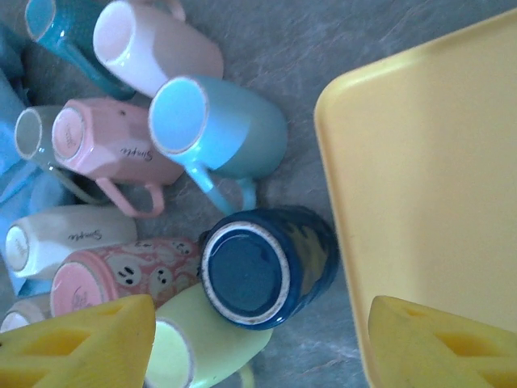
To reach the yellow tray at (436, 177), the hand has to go right.
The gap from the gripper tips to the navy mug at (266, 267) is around 118 millimeters.
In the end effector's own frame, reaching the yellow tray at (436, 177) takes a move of 131 millimeters right, 21 millimeters down and 148 millimeters forward.
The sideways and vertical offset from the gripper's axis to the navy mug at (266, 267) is 3 millimeters right and 65 millimeters down.
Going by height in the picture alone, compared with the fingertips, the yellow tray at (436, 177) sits higher.
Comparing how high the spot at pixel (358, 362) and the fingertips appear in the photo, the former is lower.
